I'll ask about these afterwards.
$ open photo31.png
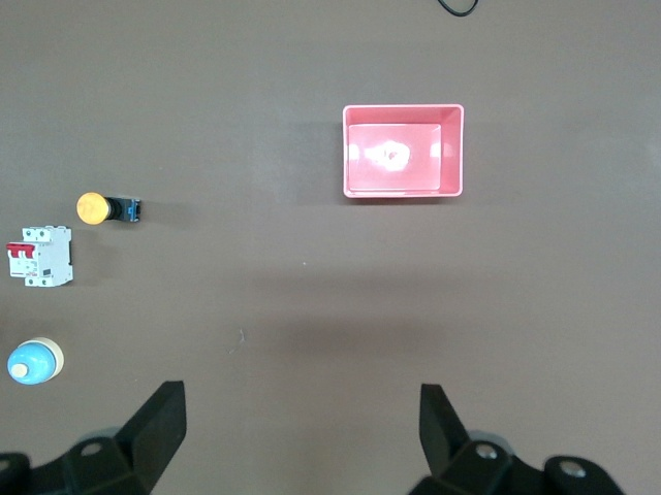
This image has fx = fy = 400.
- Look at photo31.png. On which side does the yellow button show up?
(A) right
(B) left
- B
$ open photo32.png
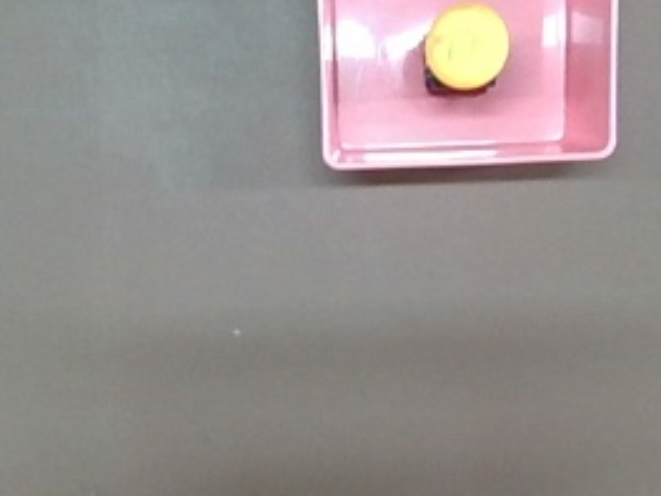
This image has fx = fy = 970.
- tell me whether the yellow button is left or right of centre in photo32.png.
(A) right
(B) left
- A
